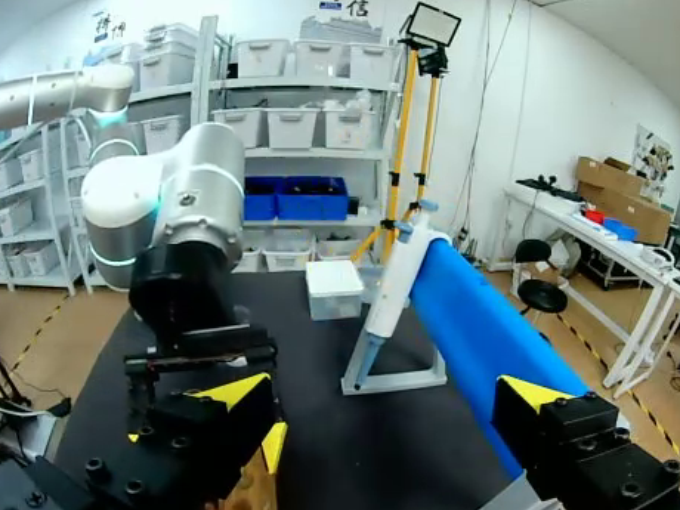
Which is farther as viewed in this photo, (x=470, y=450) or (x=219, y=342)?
(x=470, y=450)

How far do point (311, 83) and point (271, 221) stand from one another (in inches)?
32.88

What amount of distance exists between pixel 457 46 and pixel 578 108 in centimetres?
148.7

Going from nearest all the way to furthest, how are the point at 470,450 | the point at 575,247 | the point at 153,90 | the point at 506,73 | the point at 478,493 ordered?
the point at 478,493, the point at 470,450, the point at 153,90, the point at 506,73, the point at 575,247

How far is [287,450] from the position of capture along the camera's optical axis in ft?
1.124

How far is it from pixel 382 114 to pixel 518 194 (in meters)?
1.181

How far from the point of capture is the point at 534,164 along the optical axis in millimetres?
2444

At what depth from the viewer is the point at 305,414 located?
0.399 metres

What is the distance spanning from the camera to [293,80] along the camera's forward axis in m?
1.547

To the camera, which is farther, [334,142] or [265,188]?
[265,188]

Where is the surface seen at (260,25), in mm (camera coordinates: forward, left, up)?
(1792, 650, 1673)

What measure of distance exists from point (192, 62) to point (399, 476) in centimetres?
230.9

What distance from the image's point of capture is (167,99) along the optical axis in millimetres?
1860

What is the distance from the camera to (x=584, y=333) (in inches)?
65.68

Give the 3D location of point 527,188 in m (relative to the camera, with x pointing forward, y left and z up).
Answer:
(1.982, -1.367, 0.517)

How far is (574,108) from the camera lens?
2.208m

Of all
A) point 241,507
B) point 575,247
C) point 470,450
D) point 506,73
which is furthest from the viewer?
point 575,247

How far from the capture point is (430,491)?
0.279 meters

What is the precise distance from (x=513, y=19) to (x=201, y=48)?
8.141 feet

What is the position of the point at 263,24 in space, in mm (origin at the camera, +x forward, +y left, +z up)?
(1788, 629, 1683)

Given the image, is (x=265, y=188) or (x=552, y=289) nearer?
(x=552, y=289)

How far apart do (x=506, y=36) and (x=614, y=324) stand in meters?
2.473

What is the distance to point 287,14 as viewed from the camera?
1.775 m
